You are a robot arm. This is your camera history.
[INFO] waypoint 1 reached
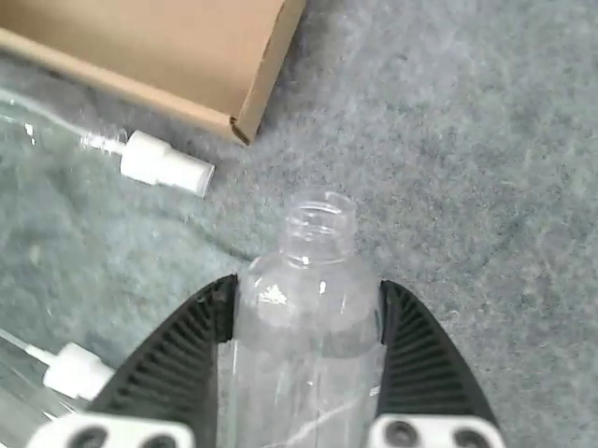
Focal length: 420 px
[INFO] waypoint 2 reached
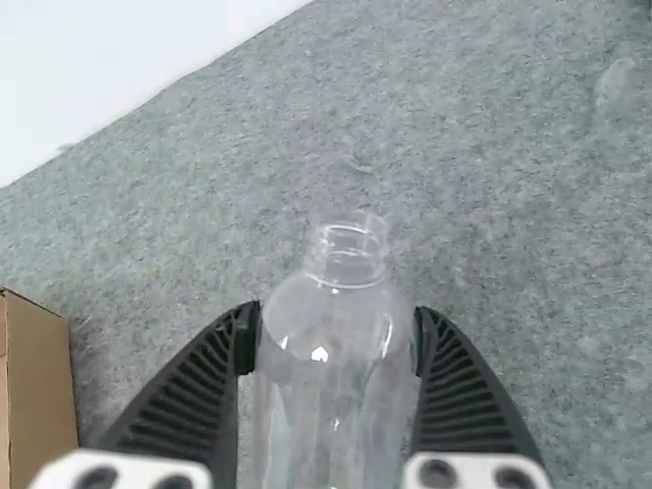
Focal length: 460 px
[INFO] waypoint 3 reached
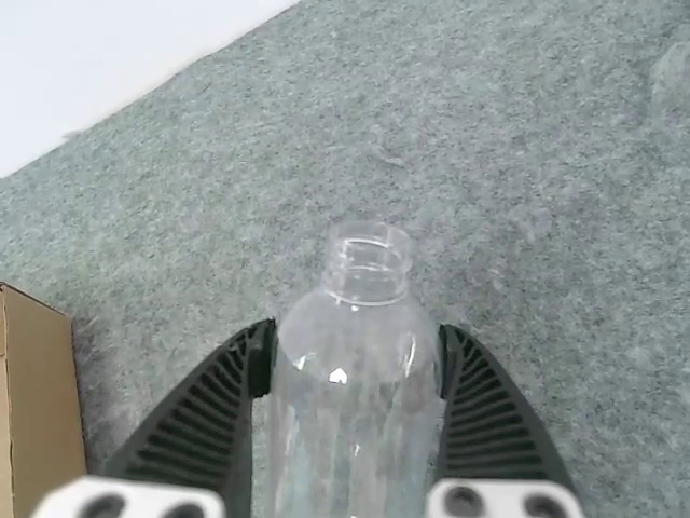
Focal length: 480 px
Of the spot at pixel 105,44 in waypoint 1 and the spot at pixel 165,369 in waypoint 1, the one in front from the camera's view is the spot at pixel 165,369 in waypoint 1.
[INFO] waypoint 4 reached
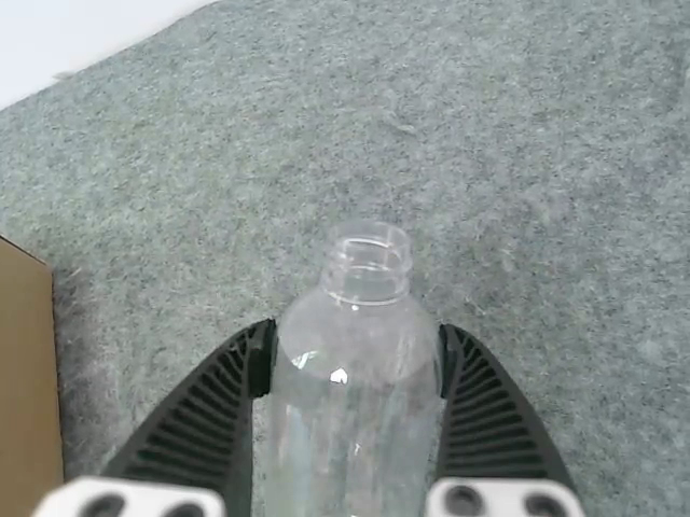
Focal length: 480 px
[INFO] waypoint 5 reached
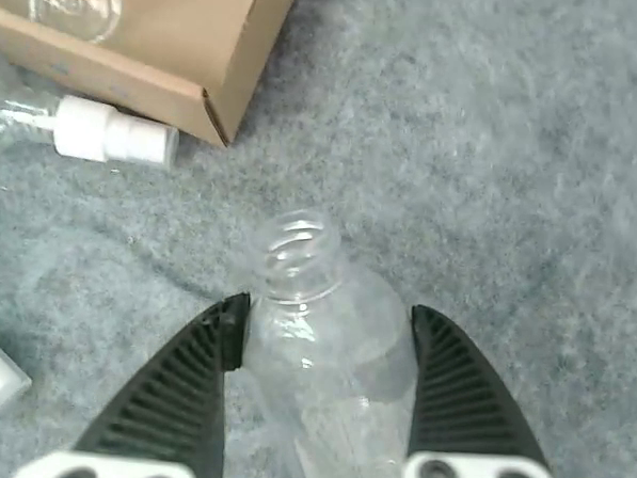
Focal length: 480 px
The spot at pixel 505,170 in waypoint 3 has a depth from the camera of 27 cm.
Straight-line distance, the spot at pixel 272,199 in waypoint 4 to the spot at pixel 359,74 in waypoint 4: 10 cm.
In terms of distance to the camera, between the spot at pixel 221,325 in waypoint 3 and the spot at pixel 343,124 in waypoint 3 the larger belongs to the spot at pixel 343,124 in waypoint 3.
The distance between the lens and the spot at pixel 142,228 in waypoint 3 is 34 cm.
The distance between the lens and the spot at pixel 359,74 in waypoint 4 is 32 cm.
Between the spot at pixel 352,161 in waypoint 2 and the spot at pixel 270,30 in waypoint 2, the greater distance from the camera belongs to the spot at pixel 270,30 in waypoint 2.
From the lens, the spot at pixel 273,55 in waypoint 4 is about 34 cm away.
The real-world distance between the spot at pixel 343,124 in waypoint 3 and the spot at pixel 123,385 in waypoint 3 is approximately 21 cm.
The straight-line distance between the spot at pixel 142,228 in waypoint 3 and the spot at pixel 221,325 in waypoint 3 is 11 cm.
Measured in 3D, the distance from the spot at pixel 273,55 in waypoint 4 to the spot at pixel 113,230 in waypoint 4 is 16 cm.
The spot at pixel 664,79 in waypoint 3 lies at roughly 27 cm from the camera.
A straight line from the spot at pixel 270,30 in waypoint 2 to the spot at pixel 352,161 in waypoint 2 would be 20 cm long.
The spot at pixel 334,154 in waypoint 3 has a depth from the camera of 32 cm.
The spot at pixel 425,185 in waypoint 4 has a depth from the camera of 26 cm.
